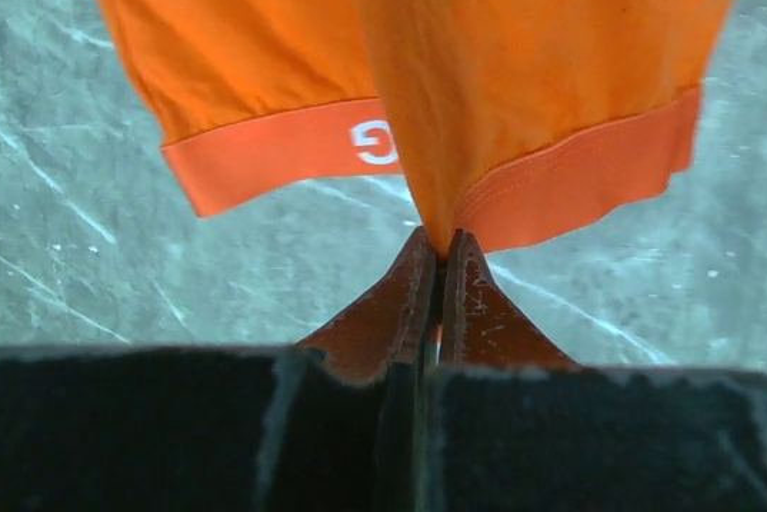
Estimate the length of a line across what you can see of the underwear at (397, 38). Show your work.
Real span ≈ 21.2 cm
Endpoints: (112, 38), (716, 38)
Span in the image = 716 - 112 = 604 px
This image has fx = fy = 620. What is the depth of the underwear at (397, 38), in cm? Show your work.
Distance from the camera = focal length * real span / span in the image = 620 * 21.2 / 604 = 21.8 cm
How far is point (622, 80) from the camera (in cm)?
21.2
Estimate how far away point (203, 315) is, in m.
0.27
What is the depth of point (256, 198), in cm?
24.9
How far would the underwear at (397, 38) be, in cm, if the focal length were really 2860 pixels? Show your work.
Distance from the camera = focal length * real span / span in the image = 2860 * 21.2 / 604 = 100.4 cm
